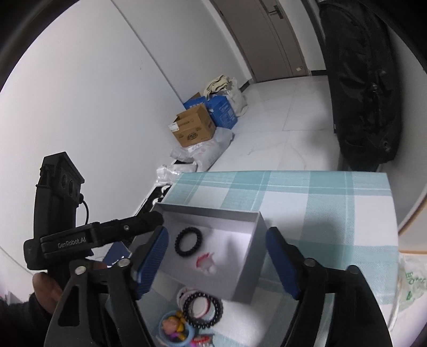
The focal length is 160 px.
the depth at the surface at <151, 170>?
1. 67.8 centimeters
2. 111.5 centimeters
2. 111.5 centimeters
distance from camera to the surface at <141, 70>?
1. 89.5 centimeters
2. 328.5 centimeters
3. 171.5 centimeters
1. 89.5 centimeters
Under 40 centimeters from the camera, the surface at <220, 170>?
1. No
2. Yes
1. No
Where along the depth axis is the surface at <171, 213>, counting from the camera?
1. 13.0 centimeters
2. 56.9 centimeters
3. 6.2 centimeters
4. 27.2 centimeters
4. 27.2 centimeters
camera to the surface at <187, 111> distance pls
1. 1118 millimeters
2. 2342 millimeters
1. 1118 millimeters
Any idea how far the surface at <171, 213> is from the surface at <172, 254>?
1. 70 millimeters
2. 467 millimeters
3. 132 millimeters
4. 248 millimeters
1. 70 millimeters
